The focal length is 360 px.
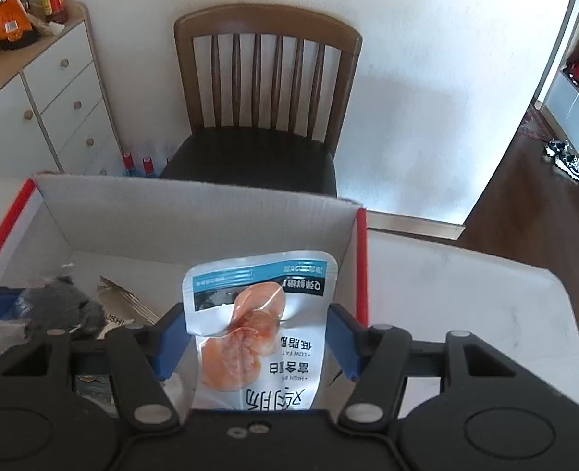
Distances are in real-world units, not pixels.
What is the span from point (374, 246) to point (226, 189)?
0.182 meters

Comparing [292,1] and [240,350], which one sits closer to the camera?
[240,350]

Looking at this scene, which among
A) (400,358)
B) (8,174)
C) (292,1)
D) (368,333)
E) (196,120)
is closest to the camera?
(400,358)

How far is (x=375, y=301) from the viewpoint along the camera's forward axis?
0.328 metres

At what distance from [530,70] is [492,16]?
0.203 meters

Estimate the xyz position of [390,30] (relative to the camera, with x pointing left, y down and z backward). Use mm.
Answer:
(-261, -502, -757)

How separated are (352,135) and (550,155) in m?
1.698

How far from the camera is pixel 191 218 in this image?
0.276 m

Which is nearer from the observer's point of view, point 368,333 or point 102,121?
point 368,333

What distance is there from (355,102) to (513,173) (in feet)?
4.421

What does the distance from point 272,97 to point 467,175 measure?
702mm

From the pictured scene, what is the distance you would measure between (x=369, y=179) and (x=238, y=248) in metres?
0.947

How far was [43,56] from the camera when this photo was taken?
2.025ft

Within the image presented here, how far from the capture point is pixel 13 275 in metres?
0.226

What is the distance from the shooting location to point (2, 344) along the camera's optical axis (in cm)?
21.0

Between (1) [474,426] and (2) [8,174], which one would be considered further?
(2) [8,174]

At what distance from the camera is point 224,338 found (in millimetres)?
139

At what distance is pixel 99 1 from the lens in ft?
2.333

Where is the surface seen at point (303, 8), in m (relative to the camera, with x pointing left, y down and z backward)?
(-0.043, -0.542, -0.737)

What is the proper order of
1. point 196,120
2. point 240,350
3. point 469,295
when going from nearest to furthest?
point 240,350 < point 469,295 < point 196,120

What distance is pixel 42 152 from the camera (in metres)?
0.707

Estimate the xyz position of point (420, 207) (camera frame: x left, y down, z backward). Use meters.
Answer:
(-0.486, -0.100, -1.257)

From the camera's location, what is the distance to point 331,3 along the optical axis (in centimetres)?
72.0
